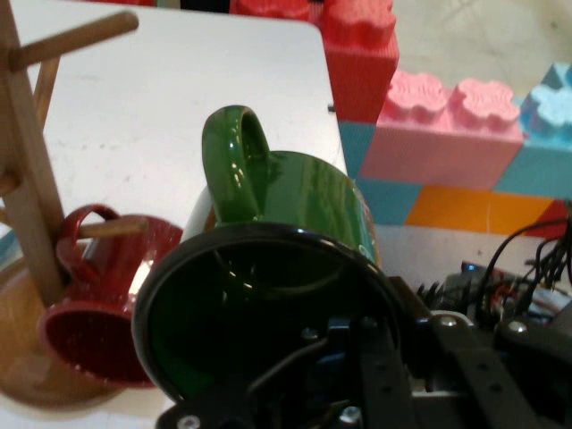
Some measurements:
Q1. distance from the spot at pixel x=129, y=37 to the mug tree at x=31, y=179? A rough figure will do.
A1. Close to 49 centimeters.

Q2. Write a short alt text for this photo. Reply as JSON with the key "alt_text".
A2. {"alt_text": "A green mug close to a robot gripper, with a red mug hanging on a wooden stand and colourful toy bricks behind"}

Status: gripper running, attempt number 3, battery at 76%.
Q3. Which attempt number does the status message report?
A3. The status message reports attempt number 3.

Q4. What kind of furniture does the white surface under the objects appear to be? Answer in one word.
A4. Table

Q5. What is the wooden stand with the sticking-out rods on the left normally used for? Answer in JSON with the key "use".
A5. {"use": "hanging mugs by their handles"}

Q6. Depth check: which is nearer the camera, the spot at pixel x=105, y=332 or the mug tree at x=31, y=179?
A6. The mug tree at x=31, y=179 is in front.

